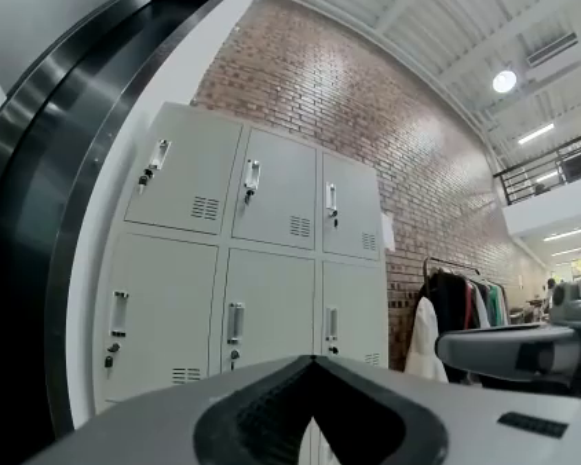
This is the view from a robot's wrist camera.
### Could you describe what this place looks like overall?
This is a tall indoor space with a brick wall, a white ceiling and bright lights. Pale metal lockers stand near the wall, with a rack of clothes further back and a railed upper level on the right. In the foreground there is a light surface with dark gripper parts at the bottom edge and a grey piece of equipment on the right.

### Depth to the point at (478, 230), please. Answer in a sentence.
In this image, the depth of the point at (478, 230) is roughly 2.30m.

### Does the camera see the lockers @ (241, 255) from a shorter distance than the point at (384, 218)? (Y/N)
Y.

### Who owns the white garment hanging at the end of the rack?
The photo can't tell me that.

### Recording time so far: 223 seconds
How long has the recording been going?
223 seconds

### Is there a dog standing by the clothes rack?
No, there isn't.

